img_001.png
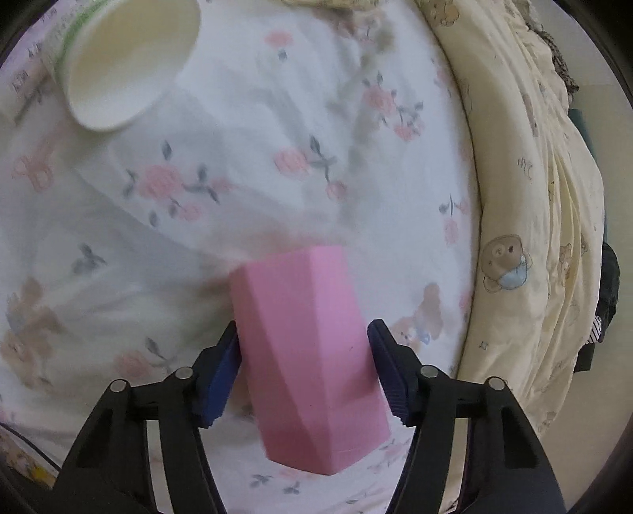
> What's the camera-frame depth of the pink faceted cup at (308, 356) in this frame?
8.4 cm
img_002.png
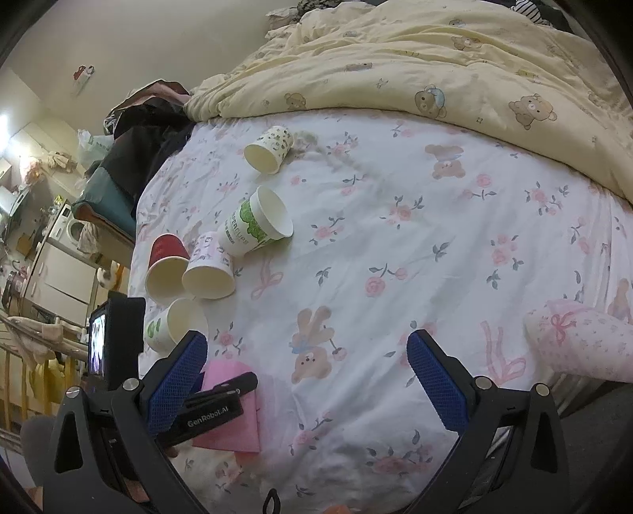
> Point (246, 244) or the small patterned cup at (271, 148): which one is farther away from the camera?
the small patterned cup at (271, 148)
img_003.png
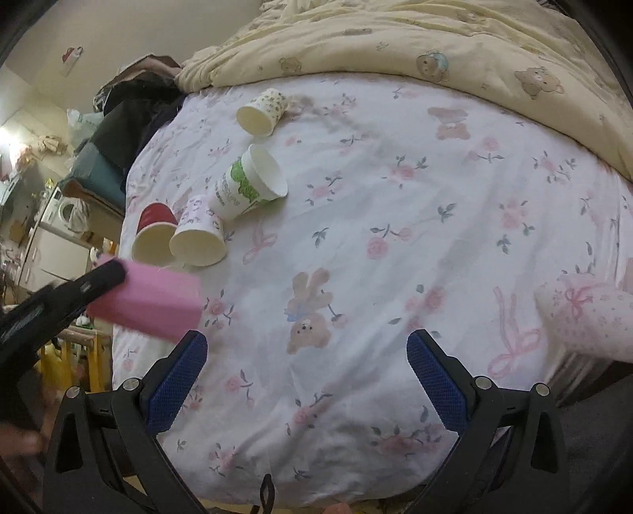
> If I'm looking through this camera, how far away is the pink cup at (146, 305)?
15.1 cm
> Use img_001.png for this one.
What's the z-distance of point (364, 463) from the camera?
15.4 cm
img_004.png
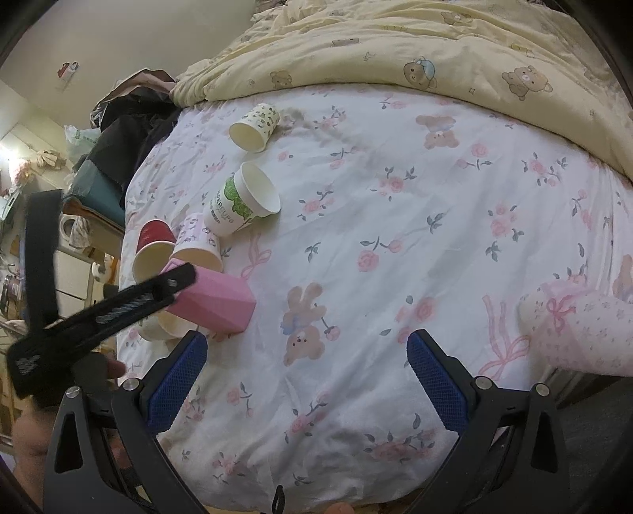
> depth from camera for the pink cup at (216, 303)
22.1 cm
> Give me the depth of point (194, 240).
26.4 cm
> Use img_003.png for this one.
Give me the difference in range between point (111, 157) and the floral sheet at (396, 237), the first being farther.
28.2 cm
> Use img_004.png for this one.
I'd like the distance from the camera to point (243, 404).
21.7 cm
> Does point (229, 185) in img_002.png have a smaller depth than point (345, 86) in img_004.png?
no
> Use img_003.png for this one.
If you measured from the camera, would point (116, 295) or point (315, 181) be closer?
point (116, 295)
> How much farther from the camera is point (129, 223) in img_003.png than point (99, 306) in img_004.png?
34.4 cm
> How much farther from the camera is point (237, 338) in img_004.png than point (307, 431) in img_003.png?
9.1 cm
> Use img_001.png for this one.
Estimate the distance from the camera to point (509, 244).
15.0 cm
